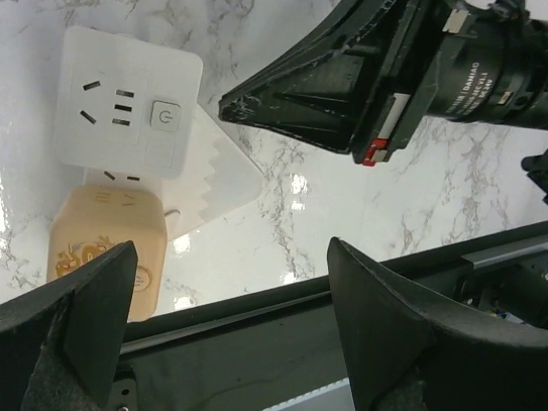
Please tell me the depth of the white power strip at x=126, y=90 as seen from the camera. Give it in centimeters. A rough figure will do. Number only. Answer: 18
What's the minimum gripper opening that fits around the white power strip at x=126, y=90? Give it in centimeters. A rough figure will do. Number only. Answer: 6
